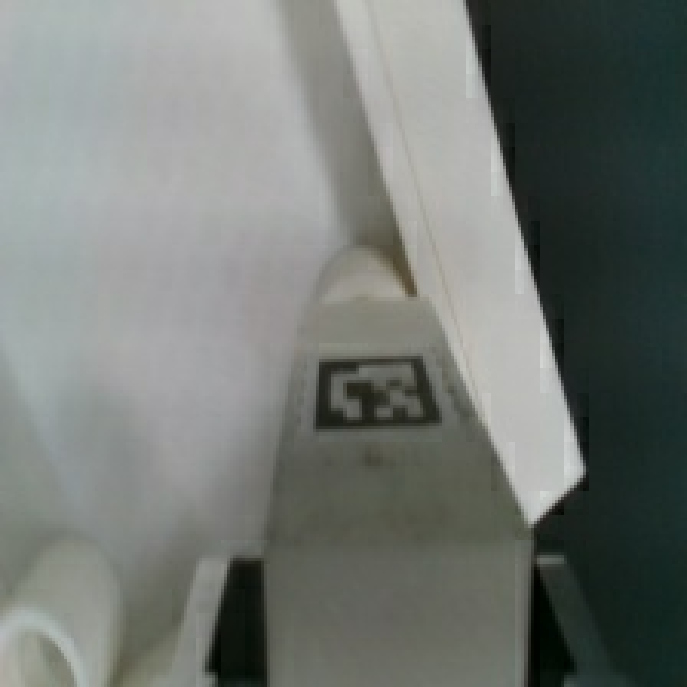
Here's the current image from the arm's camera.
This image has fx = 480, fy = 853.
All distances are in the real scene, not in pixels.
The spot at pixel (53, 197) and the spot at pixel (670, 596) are 0.221m apart.
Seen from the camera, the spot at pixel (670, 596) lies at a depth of 0.172m.
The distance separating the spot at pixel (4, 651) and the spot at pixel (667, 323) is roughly 0.217m.
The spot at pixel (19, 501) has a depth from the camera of 0.167m.
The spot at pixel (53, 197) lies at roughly 0.152m from the camera.
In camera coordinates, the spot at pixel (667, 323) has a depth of 0.158m.
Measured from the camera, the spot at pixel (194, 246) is 0.154m away.
